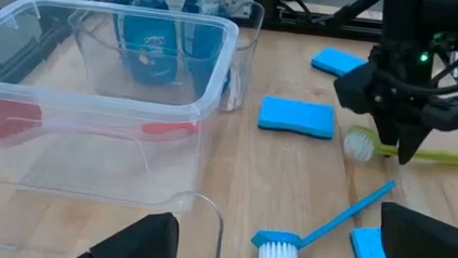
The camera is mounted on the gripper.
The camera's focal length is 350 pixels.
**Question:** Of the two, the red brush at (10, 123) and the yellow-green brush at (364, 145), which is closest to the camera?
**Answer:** The red brush.

